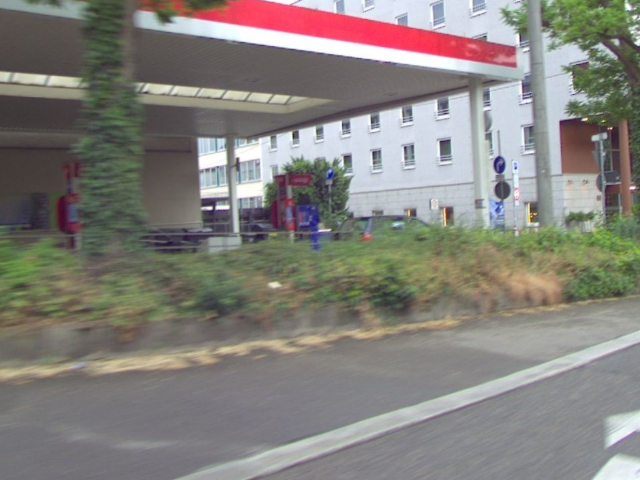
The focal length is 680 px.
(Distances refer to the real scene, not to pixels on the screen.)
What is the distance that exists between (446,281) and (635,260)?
18.1ft

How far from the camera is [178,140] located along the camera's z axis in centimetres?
2963

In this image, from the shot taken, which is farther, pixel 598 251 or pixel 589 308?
pixel 598 251

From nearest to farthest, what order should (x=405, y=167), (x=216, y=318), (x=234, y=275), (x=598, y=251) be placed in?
1. (x=216, y=318)
2. (x=234, y=275)
3. (x=598, y=251)
4. (x=405, y=167)

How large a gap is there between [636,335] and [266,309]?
4774 millimetres

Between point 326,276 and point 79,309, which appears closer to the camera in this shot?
point 79,309

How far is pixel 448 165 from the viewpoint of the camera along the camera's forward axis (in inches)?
1699

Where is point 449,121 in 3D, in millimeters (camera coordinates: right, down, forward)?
(8091, -7192, 42870)

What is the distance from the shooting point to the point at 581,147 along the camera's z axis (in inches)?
1497

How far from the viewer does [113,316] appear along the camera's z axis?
21.3ft

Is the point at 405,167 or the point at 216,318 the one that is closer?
the point at 216,318

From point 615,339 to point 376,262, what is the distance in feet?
10.1

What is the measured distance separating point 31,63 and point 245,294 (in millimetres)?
11178

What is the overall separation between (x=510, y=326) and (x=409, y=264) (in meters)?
1.57

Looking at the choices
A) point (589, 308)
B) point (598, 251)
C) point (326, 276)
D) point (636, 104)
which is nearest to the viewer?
point (326, 276)

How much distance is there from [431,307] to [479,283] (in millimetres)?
1255

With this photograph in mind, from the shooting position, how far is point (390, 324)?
9.21 meters

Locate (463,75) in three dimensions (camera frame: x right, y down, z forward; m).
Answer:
(4.21, -4.68, 20.08)

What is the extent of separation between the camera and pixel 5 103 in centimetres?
2052

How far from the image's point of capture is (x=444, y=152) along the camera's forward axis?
43.8 m

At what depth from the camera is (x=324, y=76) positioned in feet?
63.9

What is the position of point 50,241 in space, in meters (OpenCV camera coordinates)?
(-3.09, 0.02, 7.60)

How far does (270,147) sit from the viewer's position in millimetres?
57814
